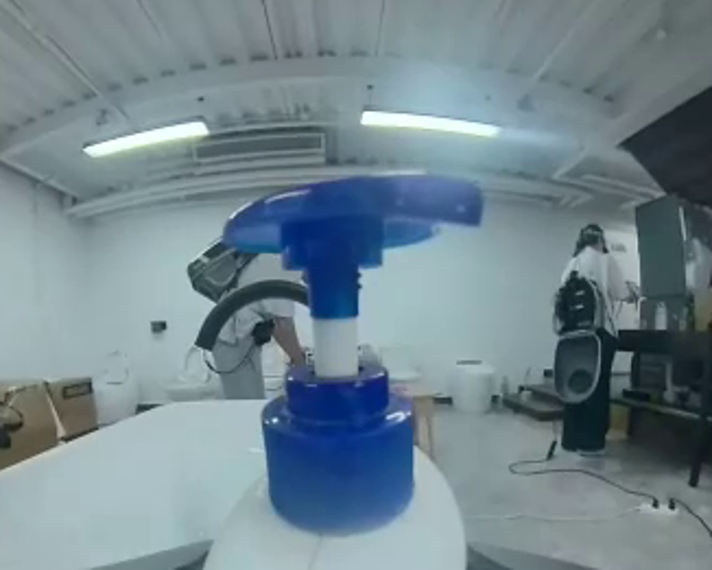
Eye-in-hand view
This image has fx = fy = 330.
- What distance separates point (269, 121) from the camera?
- Approx. 120.2 inches
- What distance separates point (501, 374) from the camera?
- Approx. 143.4 inches
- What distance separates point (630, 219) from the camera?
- Approx. 161.6 inches
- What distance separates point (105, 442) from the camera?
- Approx. 26.1 inches
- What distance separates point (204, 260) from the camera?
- Approx. 63.9 inches
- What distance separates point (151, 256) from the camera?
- Approx. 142.9 inches
